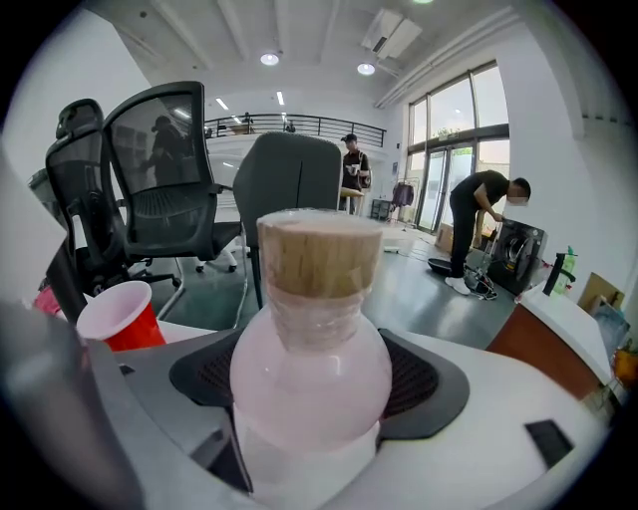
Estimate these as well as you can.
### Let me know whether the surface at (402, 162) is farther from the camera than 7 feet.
Yes

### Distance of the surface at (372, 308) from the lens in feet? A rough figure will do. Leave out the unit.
3

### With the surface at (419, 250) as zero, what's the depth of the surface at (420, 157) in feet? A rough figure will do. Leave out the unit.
4

